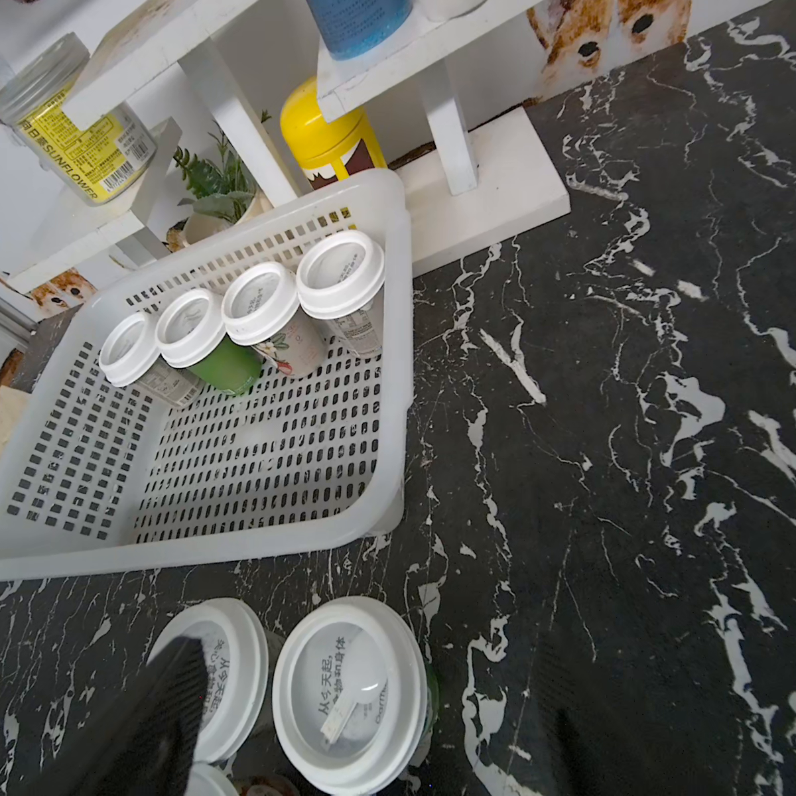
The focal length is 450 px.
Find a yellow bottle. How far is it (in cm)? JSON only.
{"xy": [333, 147], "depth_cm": 38.1}
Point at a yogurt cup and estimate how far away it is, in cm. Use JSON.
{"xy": [267, 322], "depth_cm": 34.2}
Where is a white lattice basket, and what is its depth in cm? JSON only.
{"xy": [126, 482], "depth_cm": 42.6}
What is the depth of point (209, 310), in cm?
37.4
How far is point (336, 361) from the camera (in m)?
0.40
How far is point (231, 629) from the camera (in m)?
0.23
